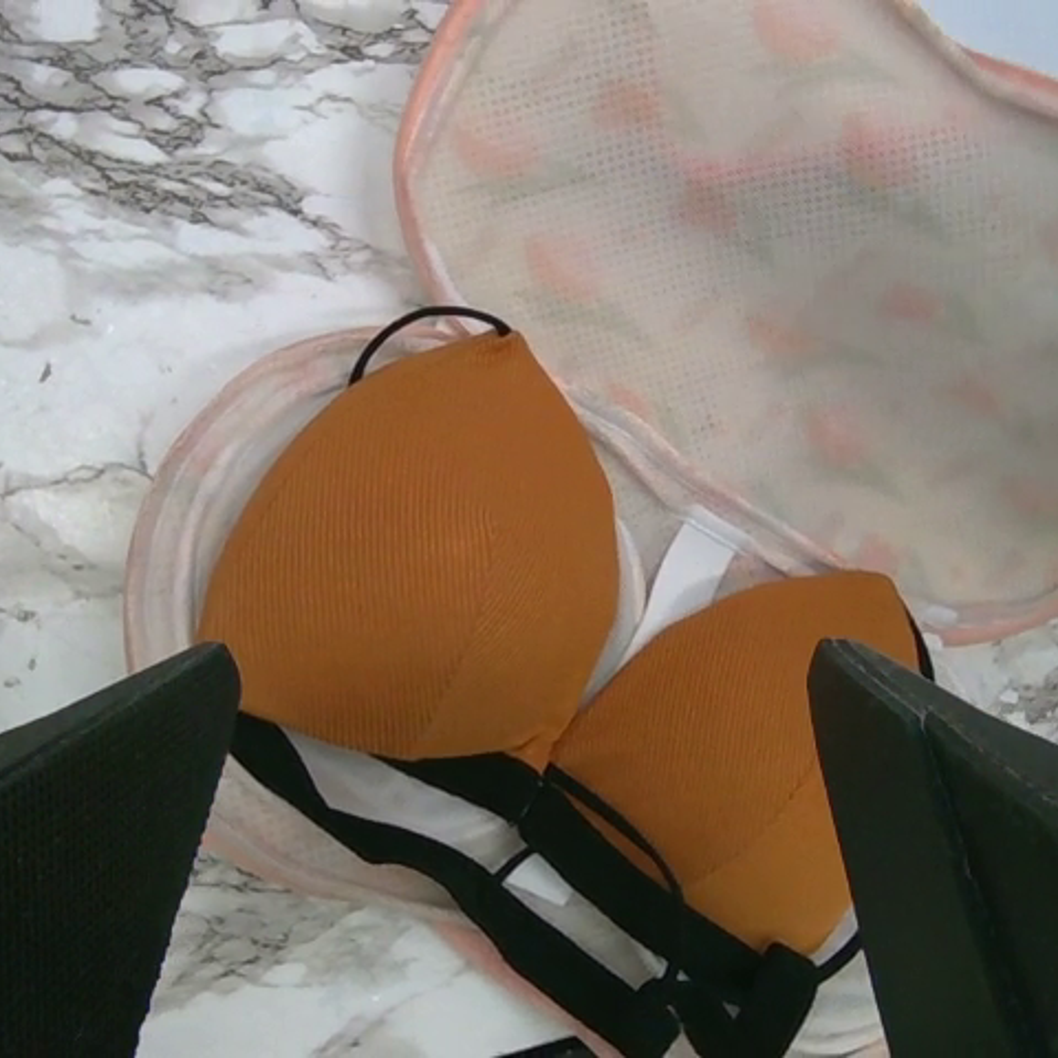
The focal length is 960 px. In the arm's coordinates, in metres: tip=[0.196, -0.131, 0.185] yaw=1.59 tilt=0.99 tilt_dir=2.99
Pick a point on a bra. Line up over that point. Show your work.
Bra: at (419, 554)
Spot straight below the gripper: (423, 646)
Gap right in the image ≈ -0.002 m
Gap up in the image ≈ 0.025 m
Image right, in the arm's axes = (cos(yaw), sin(yaw)) = (cos(1.59), sin(1.59)) = (-0.019, 1.000)
Image up, in the arm's axes = (-sin(yaw), cos(yaw)) = (-1.000, -0.019)
Move = gap right · image right + gap up · image up = -0.002 · (-0.019, 1.000) + 0.025 · (-1.000, -0.019) = (-0.025, -0.002) m
Goal = tip + move = (0.196, -0.131) + (-0.025, -0.002) = (0.171, -0.133) m
Length of the move = √((-0.025)² + (-0.002)²) = 0.025 m
Lined up before the move (within 0.02 m)? 0.025 ≥ 0.02, so no
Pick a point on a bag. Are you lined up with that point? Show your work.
Bag: at (818, 287)
Spot straight below the gripper: (423, 646)
Gap right in the image ≈ 0.140 m
Gap up in the image ≈ 0.125 m
Image right, in the arm's axes = (cos(yaw), sin(yaw)) = (cos(1.59), sin(1.59)) = (-0.019, 1.000)
Image up, in the arm's axes = (-sin(yaw), cos(yaw)) = (-1.000, -0.019)
Move = gap right · image right + gap up · image up = 0.140 · (-0.019, 1.000) + 0.125 · (-1.000, -0.019) = (-0.128, 0.138) m
Goal = tip + move = (0.196, -0.131) + (-0.128, 0.138) = (0.068, 0.007) m
Length of the move = √((-0.128)² + 0.138²) = 0.188 m
Lined up (within 0.02 m)? 0.188 ≥ 0.02, so no
